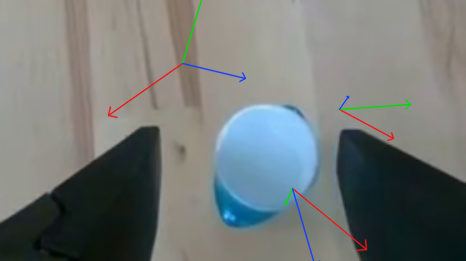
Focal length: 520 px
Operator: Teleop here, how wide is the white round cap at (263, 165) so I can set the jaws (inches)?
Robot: Roughly 0.8 in.
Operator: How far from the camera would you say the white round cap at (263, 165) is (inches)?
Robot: 4.4 in.
